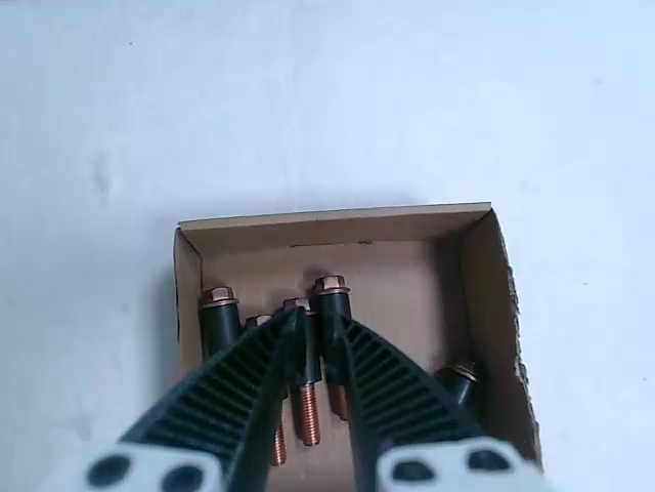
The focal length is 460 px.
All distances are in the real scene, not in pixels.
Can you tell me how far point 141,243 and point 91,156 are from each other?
0.058 meters

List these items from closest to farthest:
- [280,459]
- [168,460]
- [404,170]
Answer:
1. [168,460]
2. [280,459]
3. [404,170]

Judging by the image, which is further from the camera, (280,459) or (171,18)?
(171,18)

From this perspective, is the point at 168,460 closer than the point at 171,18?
Yes

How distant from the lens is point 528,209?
270 millimetres

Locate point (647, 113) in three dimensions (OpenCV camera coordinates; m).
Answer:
(0.199, -0.077, 0.285)

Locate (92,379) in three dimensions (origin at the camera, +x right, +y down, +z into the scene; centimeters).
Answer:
(-11.7, 7.2, 23.7)

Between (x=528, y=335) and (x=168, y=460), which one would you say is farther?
(x=528, y=335)

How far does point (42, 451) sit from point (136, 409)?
49 millimetres

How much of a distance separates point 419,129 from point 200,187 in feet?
0.432

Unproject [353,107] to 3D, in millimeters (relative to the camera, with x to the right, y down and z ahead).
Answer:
(18, -78, 276)

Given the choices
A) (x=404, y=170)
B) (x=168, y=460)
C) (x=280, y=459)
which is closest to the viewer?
(x=168, y=460)

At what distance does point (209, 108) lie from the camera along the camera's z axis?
27.0 centimetres

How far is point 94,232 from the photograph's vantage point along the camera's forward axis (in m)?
0.252

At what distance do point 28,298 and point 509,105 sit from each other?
0.956ft

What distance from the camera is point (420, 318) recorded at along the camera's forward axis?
0.256m

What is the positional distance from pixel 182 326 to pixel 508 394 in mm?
155

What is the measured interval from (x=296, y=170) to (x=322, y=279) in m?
0.066

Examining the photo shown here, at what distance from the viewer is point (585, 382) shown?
251 millimetres

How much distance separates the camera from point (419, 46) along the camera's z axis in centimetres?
28.6

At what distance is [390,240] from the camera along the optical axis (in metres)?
0.258

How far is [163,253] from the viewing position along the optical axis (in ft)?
0.825

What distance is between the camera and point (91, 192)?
0.256m
